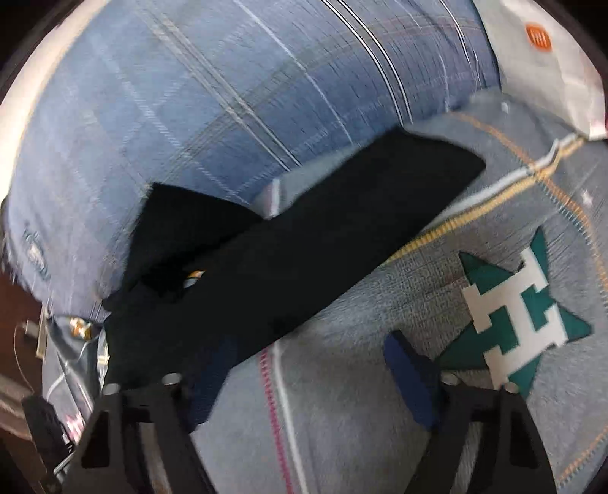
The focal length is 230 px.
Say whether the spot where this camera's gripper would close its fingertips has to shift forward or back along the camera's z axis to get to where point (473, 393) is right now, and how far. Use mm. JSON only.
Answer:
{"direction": "back", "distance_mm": 69}

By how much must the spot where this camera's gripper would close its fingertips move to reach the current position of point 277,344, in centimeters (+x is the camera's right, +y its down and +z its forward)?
(-2.4, 2.1, 4.0)

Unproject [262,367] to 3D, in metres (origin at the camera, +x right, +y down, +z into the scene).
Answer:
(-0.035, 0.077, 0.166)

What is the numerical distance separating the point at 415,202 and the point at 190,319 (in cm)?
22.4

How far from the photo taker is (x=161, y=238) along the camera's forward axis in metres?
0.178

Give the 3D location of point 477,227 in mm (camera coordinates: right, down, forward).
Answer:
(121, -28, 133)

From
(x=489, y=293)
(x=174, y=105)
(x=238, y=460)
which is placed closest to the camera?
(x=489, y=293)

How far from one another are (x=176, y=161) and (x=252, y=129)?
9.9cm

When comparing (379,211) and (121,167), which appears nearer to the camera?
(379,211)

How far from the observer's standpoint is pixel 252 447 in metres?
0.137

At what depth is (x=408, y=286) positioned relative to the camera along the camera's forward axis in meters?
0.143

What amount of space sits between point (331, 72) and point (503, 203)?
0.663ft

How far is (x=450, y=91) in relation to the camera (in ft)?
0.612

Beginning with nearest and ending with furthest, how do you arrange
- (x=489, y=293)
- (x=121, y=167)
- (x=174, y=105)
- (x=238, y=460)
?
1. (x=489, y=293)
2. (x=238, y=460)
3. (x=174, y=105)
4. (x=121, y=167)

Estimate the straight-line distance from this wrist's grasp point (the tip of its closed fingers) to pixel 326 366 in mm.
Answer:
35

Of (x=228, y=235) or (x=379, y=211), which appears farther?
(x=228, y=235)

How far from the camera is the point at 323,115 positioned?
0.691 feet

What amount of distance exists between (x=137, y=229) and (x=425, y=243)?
23.1cm

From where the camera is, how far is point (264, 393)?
15.5 cm

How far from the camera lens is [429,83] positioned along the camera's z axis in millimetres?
181

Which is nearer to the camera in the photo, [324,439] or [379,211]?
[324,439]

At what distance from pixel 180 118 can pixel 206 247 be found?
6.10 inches

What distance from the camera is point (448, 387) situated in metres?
0.067

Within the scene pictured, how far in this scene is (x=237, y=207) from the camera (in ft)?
0.701

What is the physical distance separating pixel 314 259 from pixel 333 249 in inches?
0.63

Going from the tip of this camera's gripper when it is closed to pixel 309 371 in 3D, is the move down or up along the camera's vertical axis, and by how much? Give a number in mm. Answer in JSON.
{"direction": "down", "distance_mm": 34}

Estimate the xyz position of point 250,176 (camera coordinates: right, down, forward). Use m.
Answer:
(-0.068, -0.107, 0.256)
